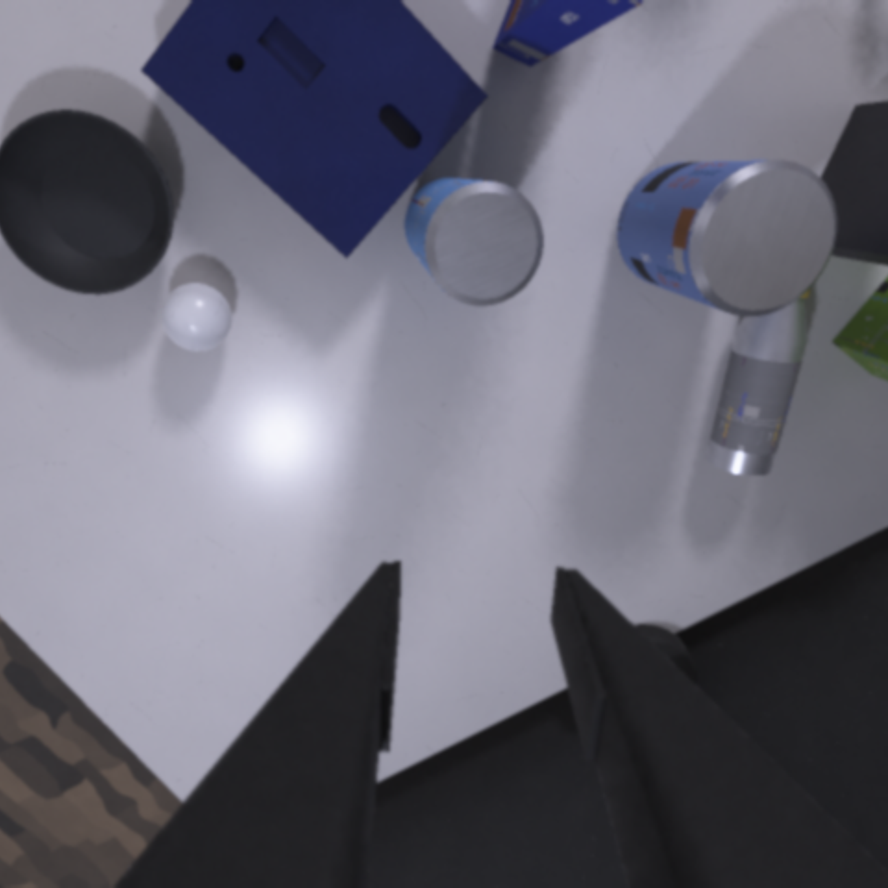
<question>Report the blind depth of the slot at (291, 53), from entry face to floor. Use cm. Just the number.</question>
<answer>0.6</answer>
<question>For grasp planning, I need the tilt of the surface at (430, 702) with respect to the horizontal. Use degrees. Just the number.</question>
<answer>0</answer>
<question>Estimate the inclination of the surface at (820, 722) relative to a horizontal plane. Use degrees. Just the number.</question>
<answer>90</answer>
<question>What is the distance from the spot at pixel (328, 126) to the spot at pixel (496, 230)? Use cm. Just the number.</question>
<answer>12.8</answer>
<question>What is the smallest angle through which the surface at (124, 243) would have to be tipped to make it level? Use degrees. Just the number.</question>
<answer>1</answer>
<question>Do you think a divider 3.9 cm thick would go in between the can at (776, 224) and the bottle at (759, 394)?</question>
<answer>Nope</answer>
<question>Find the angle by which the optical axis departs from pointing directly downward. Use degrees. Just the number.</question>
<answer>22</answer>
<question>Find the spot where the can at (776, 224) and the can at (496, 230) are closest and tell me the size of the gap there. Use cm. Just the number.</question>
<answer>7.9</answer>
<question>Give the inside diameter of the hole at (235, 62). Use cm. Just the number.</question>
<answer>0.9</answer>
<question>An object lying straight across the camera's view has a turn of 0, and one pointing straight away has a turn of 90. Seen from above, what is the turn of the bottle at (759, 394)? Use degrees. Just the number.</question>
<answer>85</answer>
